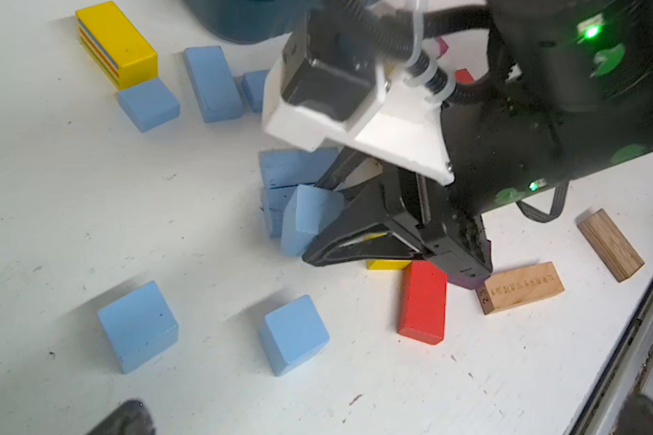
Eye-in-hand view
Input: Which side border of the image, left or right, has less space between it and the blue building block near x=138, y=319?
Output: left
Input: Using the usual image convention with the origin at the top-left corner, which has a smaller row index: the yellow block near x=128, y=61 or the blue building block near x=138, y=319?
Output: the yellow block
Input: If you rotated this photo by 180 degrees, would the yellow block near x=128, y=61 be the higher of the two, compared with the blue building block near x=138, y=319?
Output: no
